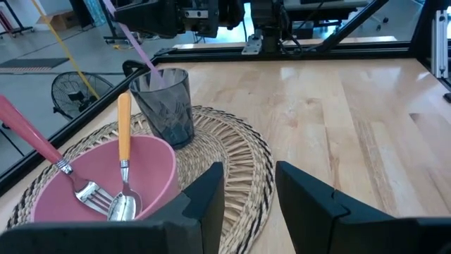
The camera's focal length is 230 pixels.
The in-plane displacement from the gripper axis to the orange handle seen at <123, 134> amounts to 5.8 in to the left and 2.1 in down.
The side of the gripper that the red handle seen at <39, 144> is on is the left.
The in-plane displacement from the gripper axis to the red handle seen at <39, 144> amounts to 8.8 in to the left and 1.9 in down.
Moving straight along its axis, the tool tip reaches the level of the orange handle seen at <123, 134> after 7.1 in.
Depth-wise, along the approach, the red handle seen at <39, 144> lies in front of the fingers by 5.4 in.
